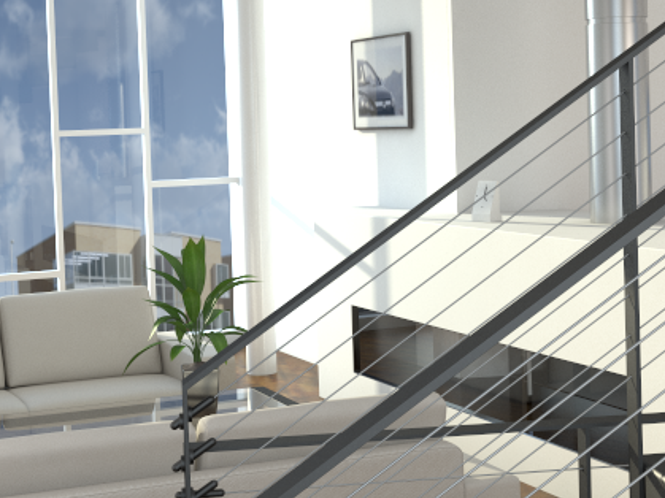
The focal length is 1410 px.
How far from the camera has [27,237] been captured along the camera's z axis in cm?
749

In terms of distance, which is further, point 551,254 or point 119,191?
point 119,191

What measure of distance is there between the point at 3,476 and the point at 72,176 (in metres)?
4.61

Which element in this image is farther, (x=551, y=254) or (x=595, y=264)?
(x=551, y=254)

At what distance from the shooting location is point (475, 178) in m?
5.71

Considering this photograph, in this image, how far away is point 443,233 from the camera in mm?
5175

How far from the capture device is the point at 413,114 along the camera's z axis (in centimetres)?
601

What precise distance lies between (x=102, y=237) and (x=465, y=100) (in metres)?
2.72

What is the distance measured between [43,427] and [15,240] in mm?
3064

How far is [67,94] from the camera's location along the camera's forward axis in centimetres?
752

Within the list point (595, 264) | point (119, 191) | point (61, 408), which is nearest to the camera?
point (595, 264)

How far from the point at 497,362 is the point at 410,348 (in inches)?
26.4

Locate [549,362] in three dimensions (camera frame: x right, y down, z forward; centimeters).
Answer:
(70, 37, 458)

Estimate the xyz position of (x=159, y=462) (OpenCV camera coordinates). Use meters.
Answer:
(-0.39, 0.48, 3.22)

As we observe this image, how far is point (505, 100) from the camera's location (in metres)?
5.70

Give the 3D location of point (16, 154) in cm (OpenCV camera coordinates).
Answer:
(-167, -50, 744)

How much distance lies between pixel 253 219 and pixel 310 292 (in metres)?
4.67

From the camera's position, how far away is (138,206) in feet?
25.3

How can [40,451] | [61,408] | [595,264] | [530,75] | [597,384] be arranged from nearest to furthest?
[595,264] < [40,451] < [597,384] < [61,408] < [530,75]

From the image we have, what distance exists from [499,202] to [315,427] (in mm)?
2054

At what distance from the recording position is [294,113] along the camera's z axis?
23.7 feet

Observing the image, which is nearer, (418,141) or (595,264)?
(595,264)

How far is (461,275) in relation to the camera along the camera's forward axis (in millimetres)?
5076
